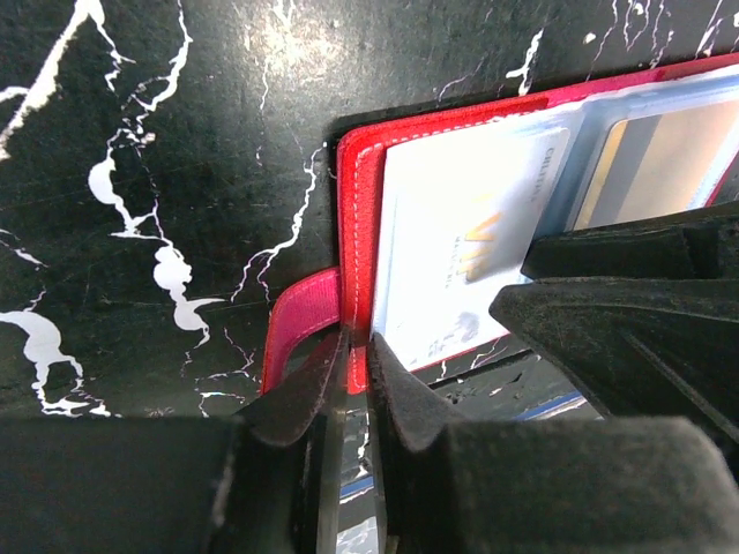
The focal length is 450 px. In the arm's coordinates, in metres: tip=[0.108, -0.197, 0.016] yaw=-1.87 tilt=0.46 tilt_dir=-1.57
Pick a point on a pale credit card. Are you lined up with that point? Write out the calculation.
Pale credit card: at (465, 193)
Spot straight below the gripper: (351, 330)
Offset right in the picture: about 0.032 m
Offset up in the picture: about 0.049 m
Picture right, in the arm's axes = (cos(yaw), sin(yaw)) = (cos(-1.87), sin(-1.87)) = (-0.295, -0.956)
Picture up, in the arm's axes = (-sin(yaw), cos(yaw)) = (0.956, -0.295)
Move = offset right * picture right + offset up * picture up = 0.032 * (-0.295, -0.956) + 0.049 * (0.956, -0.295) = (0.037, -0.045) m
Goal = tip + move = (0.108, -0.197) + (0.037, -0.045) = (0.145, -0.242) m
Length of the move = sqrt(0.037^2 + (-0.045)^2) = 0.058 m
Lined up (within 0.02 m)? 0.058 >= 0.02, so no
